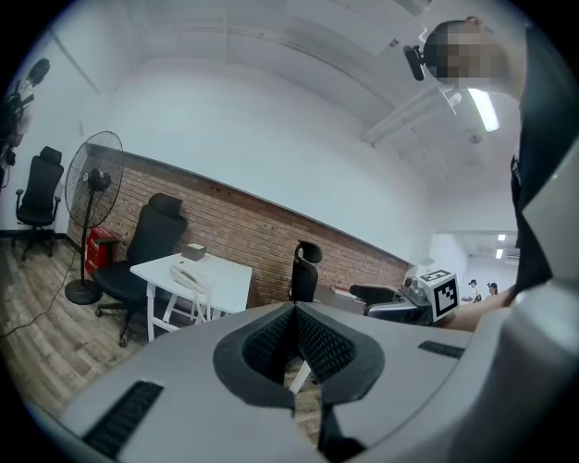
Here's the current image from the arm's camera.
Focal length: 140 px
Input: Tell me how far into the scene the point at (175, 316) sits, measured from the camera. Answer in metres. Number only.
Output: 1.082
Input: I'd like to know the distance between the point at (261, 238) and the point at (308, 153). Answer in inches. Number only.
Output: 40.7
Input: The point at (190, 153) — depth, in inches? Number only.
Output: 42.6
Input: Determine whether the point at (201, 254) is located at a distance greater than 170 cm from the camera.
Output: nope
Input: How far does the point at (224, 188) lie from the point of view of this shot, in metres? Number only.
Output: 1.296
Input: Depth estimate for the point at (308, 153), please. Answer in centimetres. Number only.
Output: 137.9
